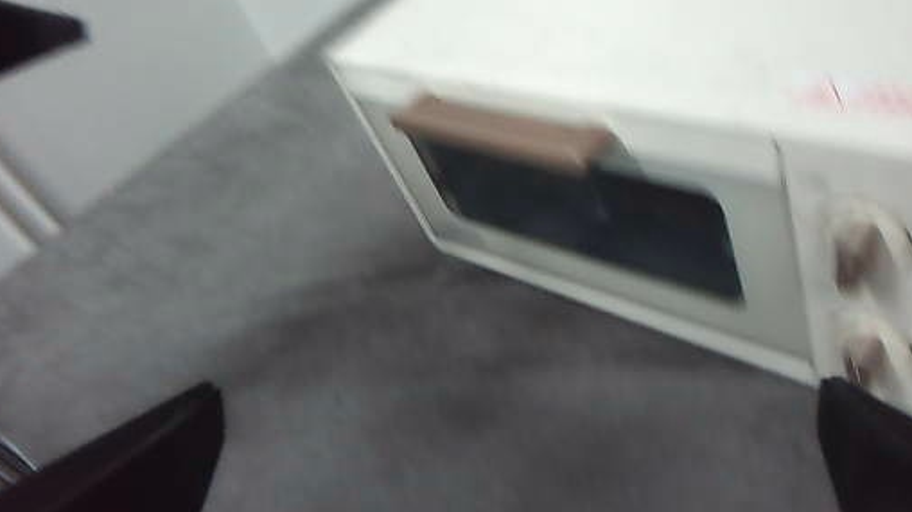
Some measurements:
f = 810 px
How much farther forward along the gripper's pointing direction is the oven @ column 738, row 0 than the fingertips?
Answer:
Approximately 294 mm.
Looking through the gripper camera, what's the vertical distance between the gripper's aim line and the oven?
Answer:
Up by 26 mm.
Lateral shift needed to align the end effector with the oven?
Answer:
Right by 105 mm.
